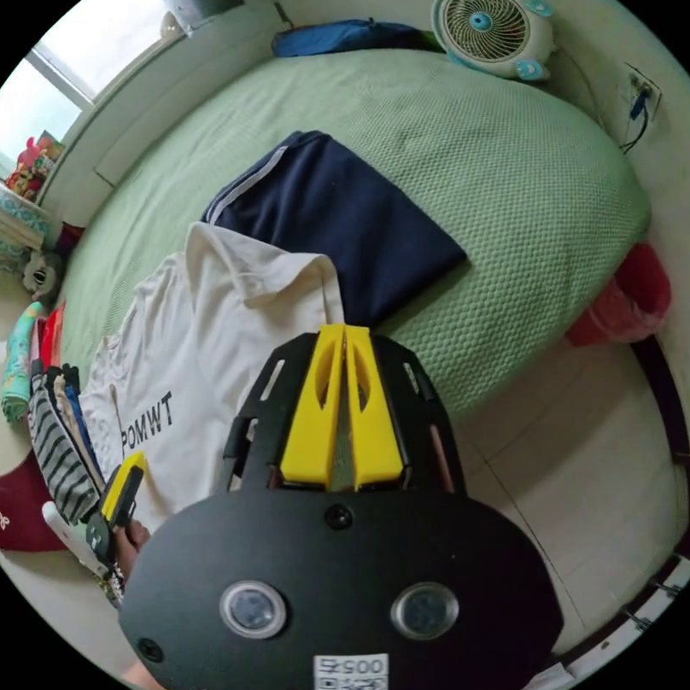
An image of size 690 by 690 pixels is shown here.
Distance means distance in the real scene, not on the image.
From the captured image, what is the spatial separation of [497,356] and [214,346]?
0.928 feet

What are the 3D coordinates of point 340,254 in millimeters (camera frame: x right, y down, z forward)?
(-5, -86, 217)

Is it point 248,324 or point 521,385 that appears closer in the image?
point 248,324

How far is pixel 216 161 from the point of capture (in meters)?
0.360

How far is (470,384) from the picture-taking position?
8.14 inches

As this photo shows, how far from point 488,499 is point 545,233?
69.1 centimetres

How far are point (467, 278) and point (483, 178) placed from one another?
13.7cm

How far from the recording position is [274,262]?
207mm

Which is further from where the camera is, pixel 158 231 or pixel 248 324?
pixel 158 231

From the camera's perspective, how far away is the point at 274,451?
0.065 meters

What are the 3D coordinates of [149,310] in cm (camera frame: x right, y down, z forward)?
(-31.9, -5.3, 30.9)

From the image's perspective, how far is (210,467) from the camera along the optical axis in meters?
0.233

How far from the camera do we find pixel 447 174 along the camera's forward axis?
0.219 meters

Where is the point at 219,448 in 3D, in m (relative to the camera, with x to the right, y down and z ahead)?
(-0.139, 0.116, 0.232)

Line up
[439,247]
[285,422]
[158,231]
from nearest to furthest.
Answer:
[285,422] → [439,247] → [158,231]

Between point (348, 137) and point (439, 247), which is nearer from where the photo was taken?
point (439, 247)

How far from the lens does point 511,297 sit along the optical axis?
0.622ft

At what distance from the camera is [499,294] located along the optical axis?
191 mm

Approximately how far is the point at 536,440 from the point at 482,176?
68.2cm

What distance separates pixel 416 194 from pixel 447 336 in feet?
0.525

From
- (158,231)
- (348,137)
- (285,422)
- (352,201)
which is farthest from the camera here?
(158,231)

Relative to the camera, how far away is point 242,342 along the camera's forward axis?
20.4 centimetres

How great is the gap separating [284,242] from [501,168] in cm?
27.1
